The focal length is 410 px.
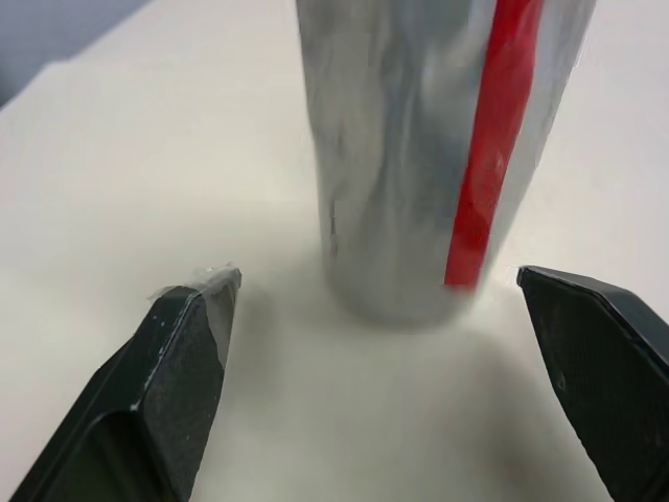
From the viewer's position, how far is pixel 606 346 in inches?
2.62

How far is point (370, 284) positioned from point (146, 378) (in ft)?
0.161

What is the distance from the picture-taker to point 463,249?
83 millimetres

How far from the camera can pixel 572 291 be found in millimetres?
77

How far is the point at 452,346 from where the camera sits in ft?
0.328

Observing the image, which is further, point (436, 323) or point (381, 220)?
point (436, 323)

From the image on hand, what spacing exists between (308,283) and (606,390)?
7.3 centimetres

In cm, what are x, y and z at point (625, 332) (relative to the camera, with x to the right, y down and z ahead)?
(4.5, 1.2, 6.3)

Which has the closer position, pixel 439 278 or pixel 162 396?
pixel 162 396

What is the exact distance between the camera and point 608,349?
0.066m

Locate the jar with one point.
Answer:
(418, 126)

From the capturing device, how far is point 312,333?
0.106m

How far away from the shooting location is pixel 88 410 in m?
0.056

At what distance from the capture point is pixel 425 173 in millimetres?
67

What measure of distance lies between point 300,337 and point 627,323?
70 mm

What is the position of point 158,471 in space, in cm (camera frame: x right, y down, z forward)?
(-2.6, 3.3, 6.0)

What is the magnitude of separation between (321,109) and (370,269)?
1.37 inches
